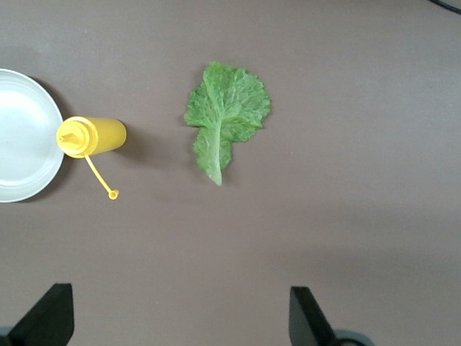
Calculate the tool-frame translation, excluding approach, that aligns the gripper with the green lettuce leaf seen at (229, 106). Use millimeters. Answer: 43 millimeters to the right, 93 millimeters up.
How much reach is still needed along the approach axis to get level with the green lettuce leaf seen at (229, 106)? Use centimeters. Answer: About 38.3 centimeters.
